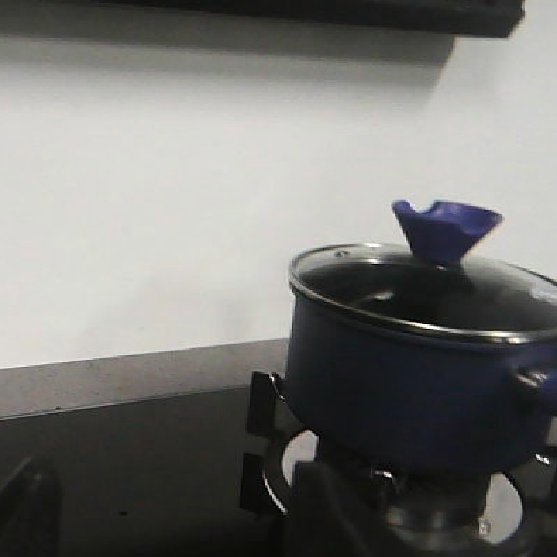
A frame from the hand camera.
How far does the handle at <442, 231> sit from the gripper fingertips, in centimetres?
30.8
